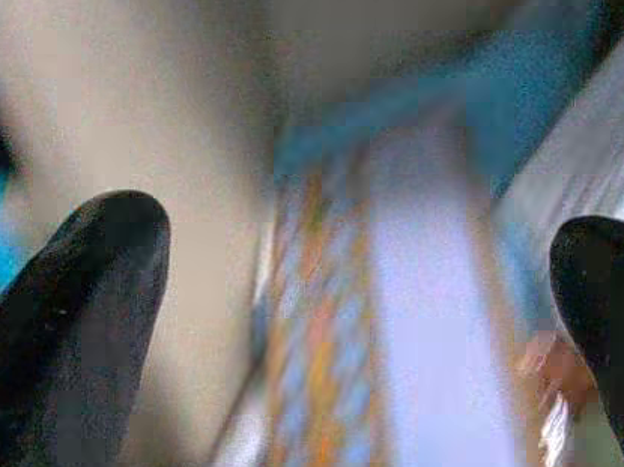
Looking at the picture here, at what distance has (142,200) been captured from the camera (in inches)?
3.80

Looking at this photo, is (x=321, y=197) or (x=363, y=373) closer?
(x=363, y=373)

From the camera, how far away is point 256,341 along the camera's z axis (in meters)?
0.492

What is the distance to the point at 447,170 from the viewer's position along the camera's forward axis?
0.491 m

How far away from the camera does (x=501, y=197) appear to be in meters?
0.455

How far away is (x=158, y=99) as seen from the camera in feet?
1.090

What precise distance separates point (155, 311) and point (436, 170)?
422 mm

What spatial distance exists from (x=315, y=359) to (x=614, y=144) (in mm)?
262

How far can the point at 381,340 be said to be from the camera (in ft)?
1.466

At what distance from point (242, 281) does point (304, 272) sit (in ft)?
0.225

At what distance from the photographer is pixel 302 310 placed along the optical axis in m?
0.501

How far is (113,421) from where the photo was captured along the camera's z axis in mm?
82

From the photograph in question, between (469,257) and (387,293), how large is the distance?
0.067 metres

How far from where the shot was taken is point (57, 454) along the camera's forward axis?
65 mm

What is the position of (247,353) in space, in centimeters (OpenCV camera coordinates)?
(-5.0, 9.2, 47.7)

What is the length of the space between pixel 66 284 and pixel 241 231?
392 mm

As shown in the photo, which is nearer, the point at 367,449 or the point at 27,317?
the point at 27,317

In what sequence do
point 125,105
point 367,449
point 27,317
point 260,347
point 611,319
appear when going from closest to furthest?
point 27,317
point 611,319
point 125,105
point 367,449
point 260,347

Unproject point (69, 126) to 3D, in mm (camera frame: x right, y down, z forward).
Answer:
(-112, -50, 285)

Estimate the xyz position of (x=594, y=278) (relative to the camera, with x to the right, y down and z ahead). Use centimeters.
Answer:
(4.2, 0.7, 9.2)

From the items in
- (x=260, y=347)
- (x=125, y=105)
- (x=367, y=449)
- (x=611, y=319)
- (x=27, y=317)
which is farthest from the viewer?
(x=260, y=347)

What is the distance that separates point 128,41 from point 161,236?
0.765 feet

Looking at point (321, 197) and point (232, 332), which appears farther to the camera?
point (321, 197)
